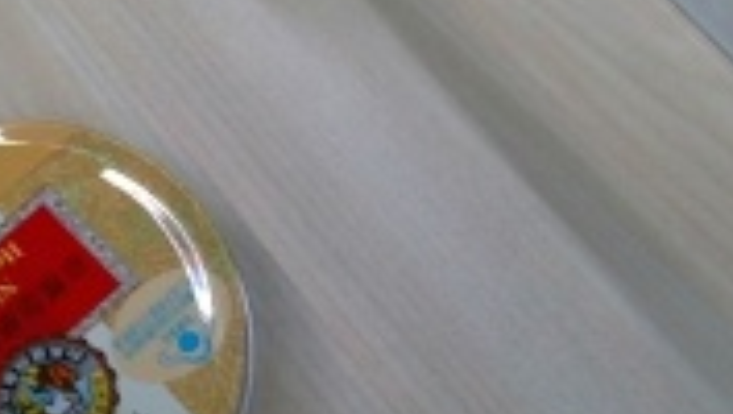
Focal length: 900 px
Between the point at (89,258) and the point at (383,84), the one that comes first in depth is the point at (89,258).
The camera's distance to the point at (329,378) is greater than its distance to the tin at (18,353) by 3 centimeters.
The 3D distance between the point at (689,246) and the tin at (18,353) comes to 11 centimeters.
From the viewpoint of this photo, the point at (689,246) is 16 centimeters away.
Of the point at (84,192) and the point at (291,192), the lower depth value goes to the point at (84,192).
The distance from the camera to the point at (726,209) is 17 centimeters.
